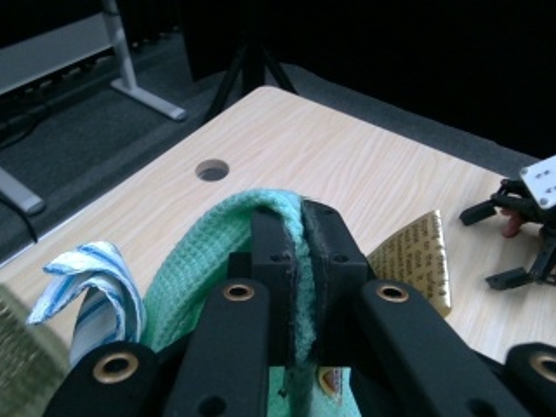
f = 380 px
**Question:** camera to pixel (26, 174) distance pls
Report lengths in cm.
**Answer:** Approximately 144.0 centimetres

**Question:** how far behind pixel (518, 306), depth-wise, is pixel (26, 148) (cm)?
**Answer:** Approximately 111.2 centimetres

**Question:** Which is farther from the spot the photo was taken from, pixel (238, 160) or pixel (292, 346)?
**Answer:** Pixel (238, 160)

